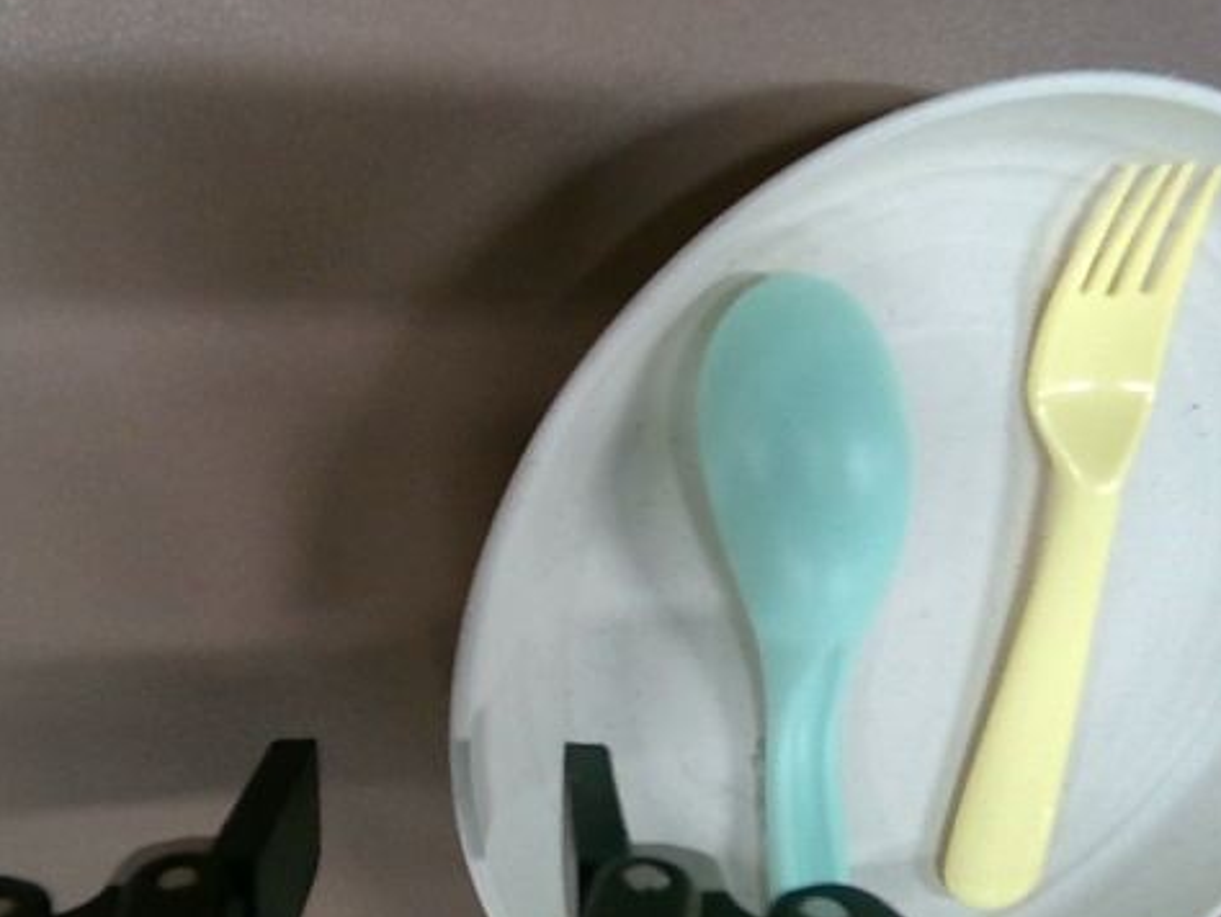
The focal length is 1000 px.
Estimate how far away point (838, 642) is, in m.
0.177
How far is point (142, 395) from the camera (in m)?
0.148
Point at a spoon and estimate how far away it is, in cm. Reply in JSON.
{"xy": [807, 506], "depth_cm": 16.4}
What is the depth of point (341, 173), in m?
0.147
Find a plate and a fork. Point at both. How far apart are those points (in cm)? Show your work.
Plate: pixel (1214, 686), depth ≈ 21.7 cm
Fork: pixel (1070, 583), depth ≈ 19.5 cm
Difference in the image plane ≈ 5.2 cm
Depth difference = 21.7 - 19.5 = 2.2 cm
Distance = sqrt(difference in the image plane^2 + depth difference^2) = sqrt(5.2^2 + 2.2^2) = 5.6 cm
